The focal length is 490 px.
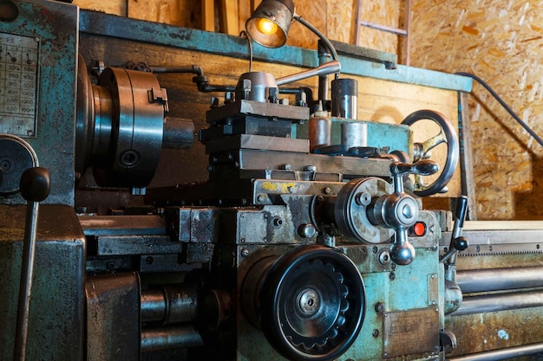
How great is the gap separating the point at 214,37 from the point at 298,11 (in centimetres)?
98

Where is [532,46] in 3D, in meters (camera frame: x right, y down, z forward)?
(1.61, -0.83, 3.00)

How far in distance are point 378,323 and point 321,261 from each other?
0.27 metres

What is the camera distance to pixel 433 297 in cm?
119

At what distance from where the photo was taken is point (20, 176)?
0.91m

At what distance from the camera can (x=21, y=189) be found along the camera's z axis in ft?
2.30

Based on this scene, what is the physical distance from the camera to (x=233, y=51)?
217 cm

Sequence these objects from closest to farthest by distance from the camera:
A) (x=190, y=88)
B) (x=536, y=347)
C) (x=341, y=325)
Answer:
(x=341, y=325)
(x=536, y=347)
(x=190, y=88)

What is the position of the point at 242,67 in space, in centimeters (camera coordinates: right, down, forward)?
(-13, -52, 223)

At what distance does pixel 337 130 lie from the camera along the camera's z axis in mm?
1583

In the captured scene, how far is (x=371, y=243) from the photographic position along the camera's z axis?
1.06 m

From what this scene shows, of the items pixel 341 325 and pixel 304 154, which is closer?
pixel 341 325

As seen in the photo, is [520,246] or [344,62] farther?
[344,62]

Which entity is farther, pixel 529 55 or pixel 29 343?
pixel 529 55

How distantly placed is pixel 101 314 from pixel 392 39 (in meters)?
3.52

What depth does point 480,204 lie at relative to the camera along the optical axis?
3.21m

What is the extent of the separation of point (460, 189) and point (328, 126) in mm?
1870

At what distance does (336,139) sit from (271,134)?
1.43ft

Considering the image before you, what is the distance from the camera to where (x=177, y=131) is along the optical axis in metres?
1.32

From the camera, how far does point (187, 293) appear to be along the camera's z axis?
106 cm

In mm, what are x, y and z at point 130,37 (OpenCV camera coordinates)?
(-565, -574, 1947)

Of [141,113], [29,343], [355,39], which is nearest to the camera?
[29,343]

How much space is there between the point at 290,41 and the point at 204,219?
206 cm
